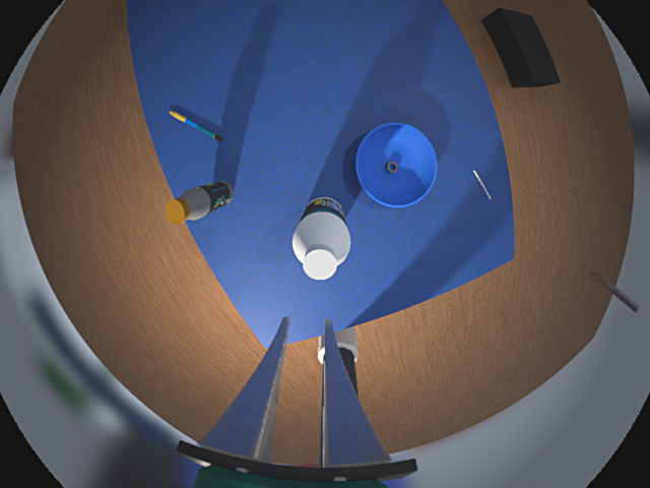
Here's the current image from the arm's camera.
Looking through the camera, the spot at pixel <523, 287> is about 1.248 m away.
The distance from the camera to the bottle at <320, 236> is 0.213 m.
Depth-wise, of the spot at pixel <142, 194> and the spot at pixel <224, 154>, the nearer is the spot at pixel <224, 154>.
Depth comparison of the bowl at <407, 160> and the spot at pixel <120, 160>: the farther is the spot at pixel <120, 160>.
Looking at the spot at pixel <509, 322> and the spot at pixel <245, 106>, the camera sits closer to the spot at pixel <245, 106>.
